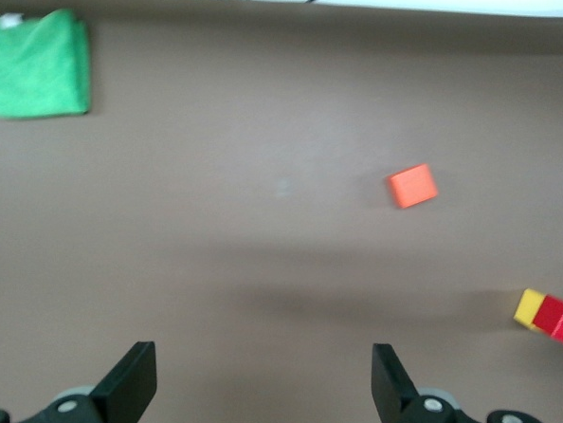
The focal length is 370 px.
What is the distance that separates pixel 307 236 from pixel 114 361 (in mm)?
393

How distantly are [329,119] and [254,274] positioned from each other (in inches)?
10.54

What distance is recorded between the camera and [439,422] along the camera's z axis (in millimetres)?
96

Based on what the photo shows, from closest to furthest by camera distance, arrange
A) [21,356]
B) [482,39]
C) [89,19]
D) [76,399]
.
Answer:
1. [76,399]
2. [482,39]
3. [89,19]
4. [21,356]

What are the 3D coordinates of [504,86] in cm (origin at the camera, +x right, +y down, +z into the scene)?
(32.7, -18.3, 52.7)

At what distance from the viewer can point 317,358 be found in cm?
59.3

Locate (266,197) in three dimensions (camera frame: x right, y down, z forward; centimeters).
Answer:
(-2.3, -2.1, 57.6)

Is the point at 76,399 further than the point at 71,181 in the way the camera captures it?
No

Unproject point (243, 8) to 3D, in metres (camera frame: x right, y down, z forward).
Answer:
(-0.058, -0.306, 0.551)

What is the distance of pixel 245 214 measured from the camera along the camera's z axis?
581mm

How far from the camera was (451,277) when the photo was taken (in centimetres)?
56.1

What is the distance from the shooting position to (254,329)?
0.598 metres

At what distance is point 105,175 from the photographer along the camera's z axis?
0.595 m

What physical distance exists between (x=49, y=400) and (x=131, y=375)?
68.1 cm

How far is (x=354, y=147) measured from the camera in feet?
1.822

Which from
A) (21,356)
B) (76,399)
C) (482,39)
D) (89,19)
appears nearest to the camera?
(76,399)

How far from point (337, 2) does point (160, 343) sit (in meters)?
0.605

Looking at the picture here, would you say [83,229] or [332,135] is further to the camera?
[83,229]

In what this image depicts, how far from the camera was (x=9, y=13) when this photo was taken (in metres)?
0.580

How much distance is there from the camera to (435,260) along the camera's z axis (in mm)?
560

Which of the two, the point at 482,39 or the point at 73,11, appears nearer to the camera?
the point at 482,39

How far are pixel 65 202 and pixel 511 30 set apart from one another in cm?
73.4

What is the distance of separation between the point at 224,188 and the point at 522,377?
0.557m
